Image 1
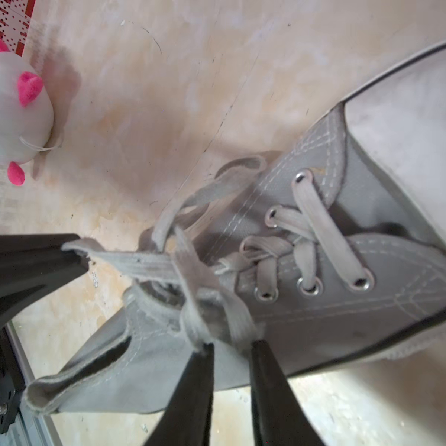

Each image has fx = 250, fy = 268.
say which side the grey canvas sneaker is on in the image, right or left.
Right
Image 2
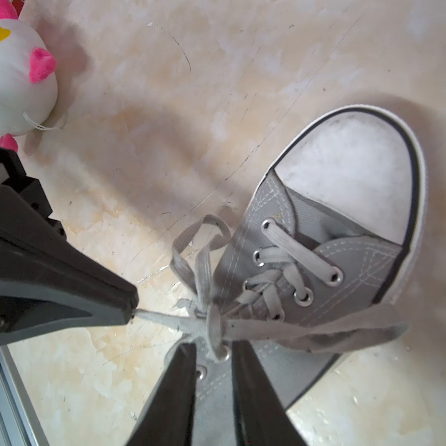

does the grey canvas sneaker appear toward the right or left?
Right
